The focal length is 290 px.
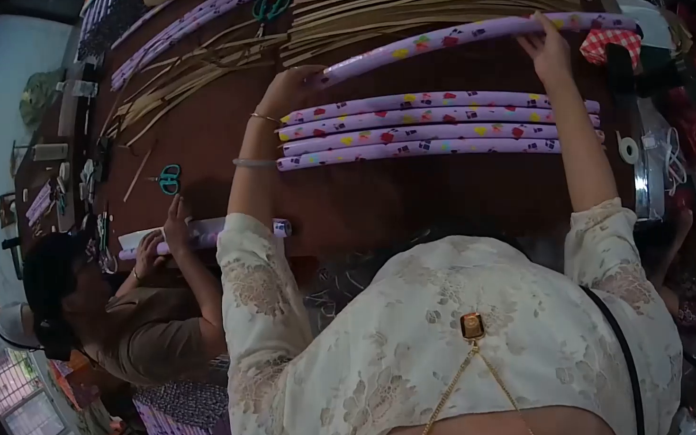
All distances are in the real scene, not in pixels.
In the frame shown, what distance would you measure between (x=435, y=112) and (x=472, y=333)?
447 mm

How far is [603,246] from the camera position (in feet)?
0.744

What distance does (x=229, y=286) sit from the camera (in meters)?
0.315

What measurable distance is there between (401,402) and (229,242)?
277mm

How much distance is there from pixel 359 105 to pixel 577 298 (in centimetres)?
50.8

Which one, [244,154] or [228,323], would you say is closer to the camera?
[228,323]

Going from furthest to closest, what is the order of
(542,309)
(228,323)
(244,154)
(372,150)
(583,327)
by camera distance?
(372,150) > (244,154) > (228,323) > (542,309) > (583,327)

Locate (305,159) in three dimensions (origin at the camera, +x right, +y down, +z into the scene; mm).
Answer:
(-88, -120, 588)

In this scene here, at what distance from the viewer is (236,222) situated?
357 mm

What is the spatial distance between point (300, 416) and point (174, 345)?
0.488m

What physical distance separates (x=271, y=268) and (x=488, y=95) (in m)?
0.505

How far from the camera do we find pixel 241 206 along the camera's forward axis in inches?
15.19

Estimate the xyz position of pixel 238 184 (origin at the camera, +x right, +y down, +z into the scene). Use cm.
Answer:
(-15.5, -4.8, 38.9)

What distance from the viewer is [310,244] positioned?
0.642 m

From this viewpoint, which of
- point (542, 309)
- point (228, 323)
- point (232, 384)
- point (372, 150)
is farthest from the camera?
point (372, 150)

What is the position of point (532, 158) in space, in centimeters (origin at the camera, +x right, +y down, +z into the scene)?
(41.8, -14.8, 56.4)

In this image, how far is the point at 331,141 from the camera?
57.6 centimetres

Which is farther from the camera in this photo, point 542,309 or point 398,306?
point 398,306

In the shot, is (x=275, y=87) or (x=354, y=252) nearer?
(x=275, y=87)

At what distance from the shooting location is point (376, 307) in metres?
0.240

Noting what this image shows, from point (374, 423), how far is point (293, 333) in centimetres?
16.2

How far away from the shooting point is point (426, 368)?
0.181m

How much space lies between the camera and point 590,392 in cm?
11.2
